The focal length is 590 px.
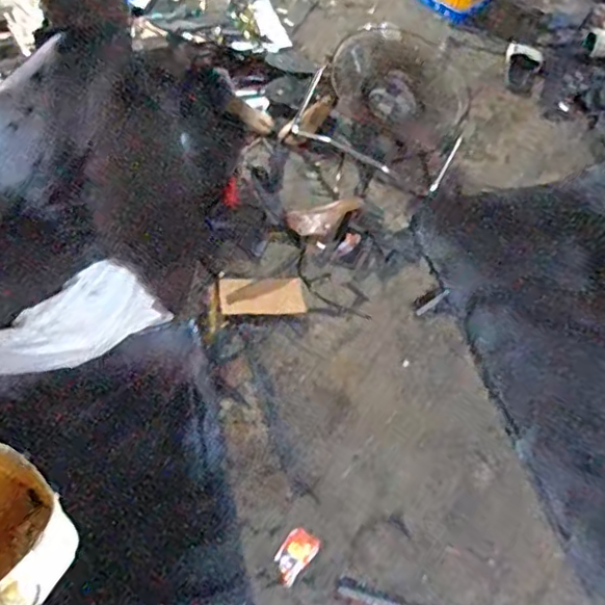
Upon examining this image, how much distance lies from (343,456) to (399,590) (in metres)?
0.284

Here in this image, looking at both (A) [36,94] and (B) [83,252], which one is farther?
(B) [83,252]

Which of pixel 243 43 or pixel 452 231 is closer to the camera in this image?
pixel 452 231

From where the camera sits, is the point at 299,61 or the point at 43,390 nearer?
the point at 43,390

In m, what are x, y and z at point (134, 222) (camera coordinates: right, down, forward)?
(-0.380, -0.180, 1.304)

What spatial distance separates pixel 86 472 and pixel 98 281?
50.6 centimetres

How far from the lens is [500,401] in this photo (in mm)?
1583

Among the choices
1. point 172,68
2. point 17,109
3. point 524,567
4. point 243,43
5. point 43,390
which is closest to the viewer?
point 17,109

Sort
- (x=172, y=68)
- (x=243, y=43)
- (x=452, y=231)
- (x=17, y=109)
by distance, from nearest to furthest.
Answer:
(x=17, y=109) → (x=172, y=68) → (x=452, y=231) → (x=243, y=43)

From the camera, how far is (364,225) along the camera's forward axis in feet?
5.598

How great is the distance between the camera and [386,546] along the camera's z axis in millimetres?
1348

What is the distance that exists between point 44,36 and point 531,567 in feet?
5.368

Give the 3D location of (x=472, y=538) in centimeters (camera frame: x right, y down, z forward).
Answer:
(36.6, 51.3, 140.4)

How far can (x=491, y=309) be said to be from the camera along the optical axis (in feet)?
5.432

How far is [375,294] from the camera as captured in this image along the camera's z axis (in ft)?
5.441

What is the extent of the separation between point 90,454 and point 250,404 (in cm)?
38.2

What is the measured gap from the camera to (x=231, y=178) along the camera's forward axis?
5.672 ft

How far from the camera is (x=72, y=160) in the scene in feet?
3.876

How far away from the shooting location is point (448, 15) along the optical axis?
2.238 m

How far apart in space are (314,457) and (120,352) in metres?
0.507

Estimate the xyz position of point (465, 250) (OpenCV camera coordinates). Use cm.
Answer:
(46.8, -15.7, 178.5)

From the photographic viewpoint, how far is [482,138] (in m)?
1.974

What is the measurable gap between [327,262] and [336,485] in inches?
23.33
